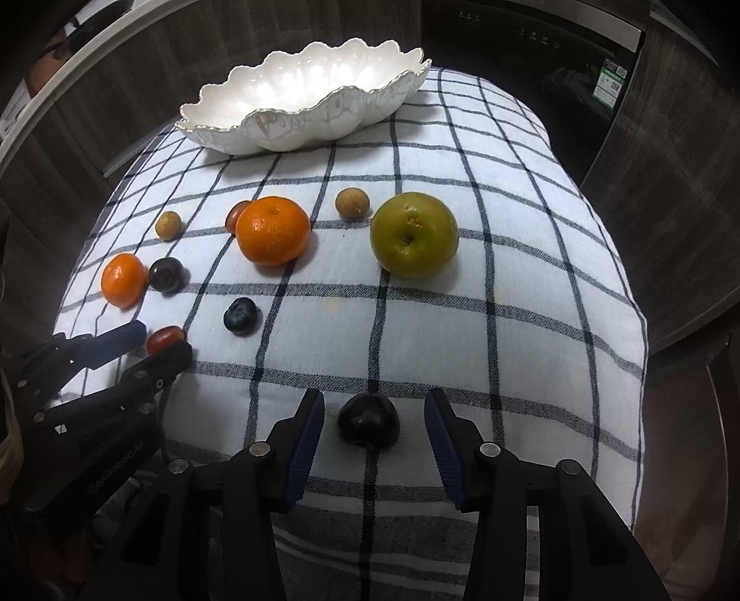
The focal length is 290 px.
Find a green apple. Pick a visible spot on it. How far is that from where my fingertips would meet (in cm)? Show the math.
Where the fingertips would meet: at (376, 397), depth ≈ 12.9 cm
Green apple: at (415, 238), depth ≈ 13.5 cm
Ahead = object depth - fingertip depth = 13.5 - 12.9 = 0.6 cm
Right of the fingertips ≈ 1.9 cm
Down from the fingertips ≈ -7.6 cm
Total distance = √(ahead² + right² + down²) = √(0.6² + 1.9² + (-7.6)²) = 7.9 cm
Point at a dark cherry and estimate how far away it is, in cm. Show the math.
Location: (368, 420)
Edges: (337, 419), (399, 422)
Size in pixels = √((399 - 337)² + (422 - 419)²) = 62 px
Real size ≈ 2.6 cm
Depth = focal length × real size / size in pixels = 290 × 2.6 / 62 = 12.2 cm
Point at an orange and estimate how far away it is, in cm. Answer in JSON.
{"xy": [273, 228], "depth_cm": 15.0}
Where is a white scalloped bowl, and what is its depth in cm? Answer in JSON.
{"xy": [368, 92], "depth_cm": 17.2}
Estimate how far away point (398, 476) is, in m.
0.120
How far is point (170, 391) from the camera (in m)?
0.141
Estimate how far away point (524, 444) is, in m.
0.116
